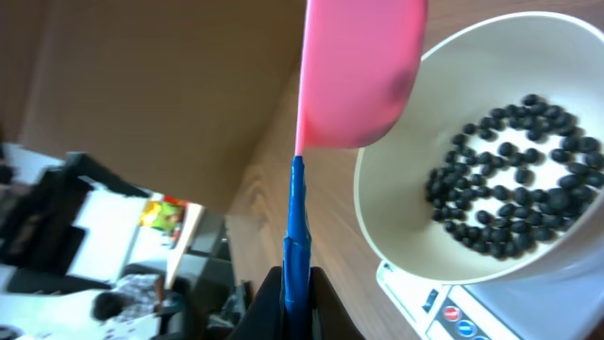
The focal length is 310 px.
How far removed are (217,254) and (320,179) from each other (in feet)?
6.782

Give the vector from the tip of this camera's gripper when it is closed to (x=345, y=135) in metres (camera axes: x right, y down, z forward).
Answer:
(0.017, -0.047, 0.016)

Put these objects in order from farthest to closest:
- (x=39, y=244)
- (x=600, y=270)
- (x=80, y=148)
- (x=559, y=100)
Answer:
1. (x=80, y=148)
2. (x=39, y=244)
3. (x=559, y=100)
4. (x=600, y=270)

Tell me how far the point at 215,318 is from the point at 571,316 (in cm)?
50.8

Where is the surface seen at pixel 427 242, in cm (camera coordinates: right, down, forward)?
(9.8, 5.6, 23.3)

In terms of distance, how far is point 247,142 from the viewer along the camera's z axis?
3.049 feet

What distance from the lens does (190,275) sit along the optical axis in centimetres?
237.4

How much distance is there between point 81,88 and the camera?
0.769m

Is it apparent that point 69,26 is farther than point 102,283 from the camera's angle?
Yes

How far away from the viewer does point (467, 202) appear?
232 millimetres

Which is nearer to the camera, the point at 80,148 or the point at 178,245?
the point at 80,148

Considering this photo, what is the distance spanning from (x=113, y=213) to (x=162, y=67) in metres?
2.036

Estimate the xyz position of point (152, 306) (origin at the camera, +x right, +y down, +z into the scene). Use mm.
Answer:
(-1178, 1103, 2442)

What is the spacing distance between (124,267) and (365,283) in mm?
2782

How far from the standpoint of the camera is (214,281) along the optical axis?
2.437 metres

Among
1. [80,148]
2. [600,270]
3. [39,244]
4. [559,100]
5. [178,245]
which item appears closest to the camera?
[600,270]

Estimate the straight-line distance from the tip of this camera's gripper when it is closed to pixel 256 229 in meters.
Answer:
0.635

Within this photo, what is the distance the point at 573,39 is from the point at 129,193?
0.365 m

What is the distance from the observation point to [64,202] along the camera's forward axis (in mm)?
303

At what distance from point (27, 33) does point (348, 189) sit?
0.830m

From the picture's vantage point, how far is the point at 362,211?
0.242 metres

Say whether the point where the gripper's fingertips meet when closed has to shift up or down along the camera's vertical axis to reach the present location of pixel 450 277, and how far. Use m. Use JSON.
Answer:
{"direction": "down", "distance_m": 0.025}

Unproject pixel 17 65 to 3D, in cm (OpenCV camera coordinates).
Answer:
(-67.3, -24.8, 72.5)

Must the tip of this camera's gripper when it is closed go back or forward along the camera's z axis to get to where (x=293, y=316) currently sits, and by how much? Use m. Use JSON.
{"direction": "back", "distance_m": 0.024}

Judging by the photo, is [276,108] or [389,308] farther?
[276,108]

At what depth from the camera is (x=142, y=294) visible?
2487 mm

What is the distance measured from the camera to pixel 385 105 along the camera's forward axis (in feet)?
0.346
